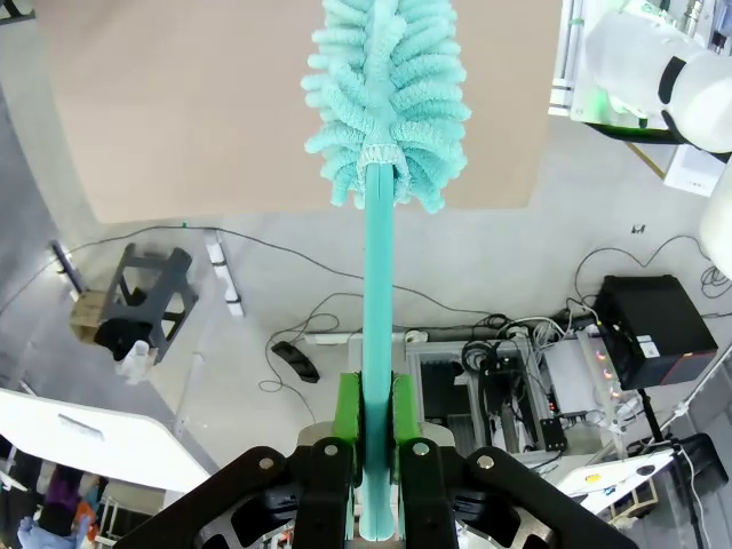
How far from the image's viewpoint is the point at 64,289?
183.4 centimetres

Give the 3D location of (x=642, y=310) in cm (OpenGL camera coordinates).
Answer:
(120.7, -12.8, -157.8)

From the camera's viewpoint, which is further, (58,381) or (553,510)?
(58,381)

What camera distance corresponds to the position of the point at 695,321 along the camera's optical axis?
1.519m

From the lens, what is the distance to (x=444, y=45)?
0.137m

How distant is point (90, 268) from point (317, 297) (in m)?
1.183

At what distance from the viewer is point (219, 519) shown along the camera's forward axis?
7.9 centimetres

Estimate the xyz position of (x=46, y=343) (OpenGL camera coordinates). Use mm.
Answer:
(-2204, -419, -2179)

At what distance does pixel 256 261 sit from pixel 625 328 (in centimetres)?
160.6

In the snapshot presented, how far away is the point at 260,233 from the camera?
5.298ft

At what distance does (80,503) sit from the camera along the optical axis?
3005 millimetres

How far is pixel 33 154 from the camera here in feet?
4.294

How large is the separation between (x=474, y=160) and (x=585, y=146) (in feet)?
3.617

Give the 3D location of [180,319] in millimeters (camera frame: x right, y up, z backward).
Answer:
(-876, -173, -1762)

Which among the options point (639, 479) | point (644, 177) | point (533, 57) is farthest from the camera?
point (639, 479)

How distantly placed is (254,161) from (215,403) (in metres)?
2.453

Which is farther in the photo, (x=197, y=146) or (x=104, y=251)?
(x=104, y=251)

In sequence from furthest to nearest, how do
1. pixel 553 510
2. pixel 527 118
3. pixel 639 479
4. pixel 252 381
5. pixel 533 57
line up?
1. pixel 252 381
2. pixel 639 479
3. pixel 527 118
4. pixel 533 57
5. pixel 553 510

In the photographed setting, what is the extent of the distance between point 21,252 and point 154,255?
95.1cm

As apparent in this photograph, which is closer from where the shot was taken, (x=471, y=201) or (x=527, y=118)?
(x=527, y=118)

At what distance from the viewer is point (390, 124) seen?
0.448 feet

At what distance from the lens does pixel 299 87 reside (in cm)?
39.8

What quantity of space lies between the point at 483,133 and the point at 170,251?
1.598 metres
